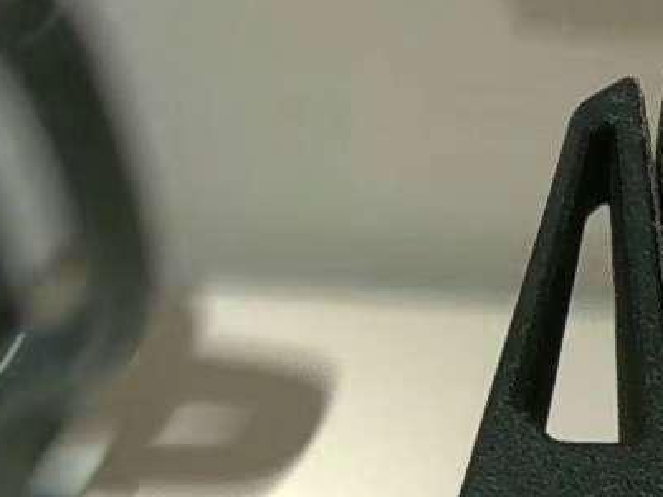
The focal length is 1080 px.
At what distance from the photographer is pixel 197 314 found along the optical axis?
20.26 inches

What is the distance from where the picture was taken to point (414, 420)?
1.490 ft

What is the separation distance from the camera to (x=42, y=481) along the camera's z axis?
453mm

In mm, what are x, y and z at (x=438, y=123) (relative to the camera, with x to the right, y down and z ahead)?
(46, -54, 458)

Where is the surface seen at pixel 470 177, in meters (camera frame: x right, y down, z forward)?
(0.062, -0.031, 0.471)

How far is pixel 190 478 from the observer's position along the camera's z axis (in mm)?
449

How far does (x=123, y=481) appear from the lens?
452mm

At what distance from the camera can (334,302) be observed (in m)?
0.511

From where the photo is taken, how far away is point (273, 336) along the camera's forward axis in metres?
0.499

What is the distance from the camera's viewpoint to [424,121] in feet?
1.504

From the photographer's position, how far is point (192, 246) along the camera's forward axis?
1.751 ft

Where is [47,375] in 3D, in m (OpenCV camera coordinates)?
(-0.087, 0.040, 0.375)
